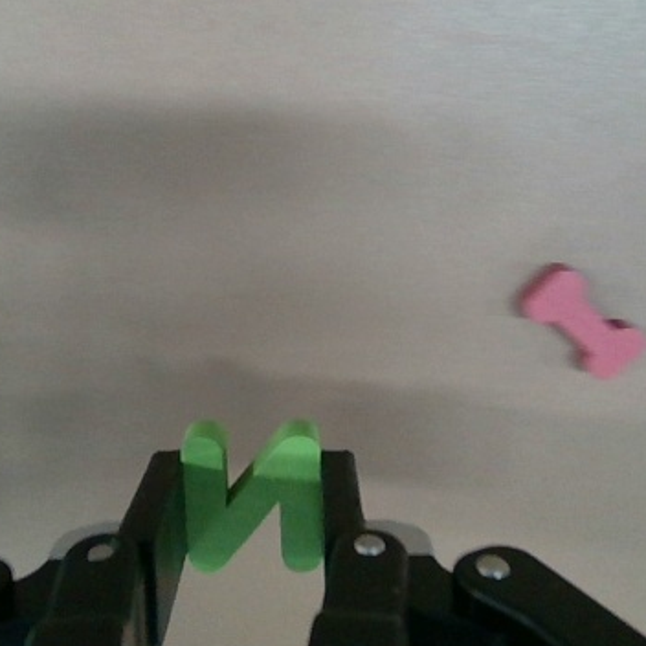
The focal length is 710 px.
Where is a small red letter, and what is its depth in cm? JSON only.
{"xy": [586, 320], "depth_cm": 18.9}
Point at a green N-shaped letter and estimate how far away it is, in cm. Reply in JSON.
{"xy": [248, 492], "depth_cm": 14.6}
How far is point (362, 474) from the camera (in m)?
0.210
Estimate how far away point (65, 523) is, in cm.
22.1
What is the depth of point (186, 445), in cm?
14.8
